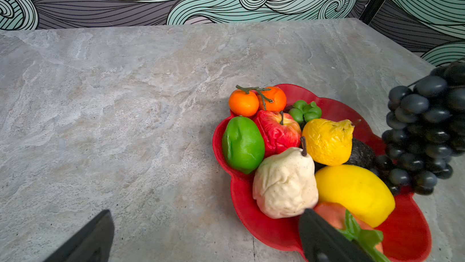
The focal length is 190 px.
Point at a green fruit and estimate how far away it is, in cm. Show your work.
Location: (243, 148)
Endpoints: (222, 136), (264, 153)
Apparent size = √((264 - 222)² + (153 - 136)²) = 45 px
Real size ≈ 5.4 cm
Depth = focal length · real size / apparent size = 190 · 5.4 / 45 = 22.8 cm
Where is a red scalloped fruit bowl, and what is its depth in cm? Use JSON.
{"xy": [407, 236], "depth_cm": 20.3}
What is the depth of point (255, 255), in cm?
21.8
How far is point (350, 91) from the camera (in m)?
0.43
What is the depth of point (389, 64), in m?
0.52
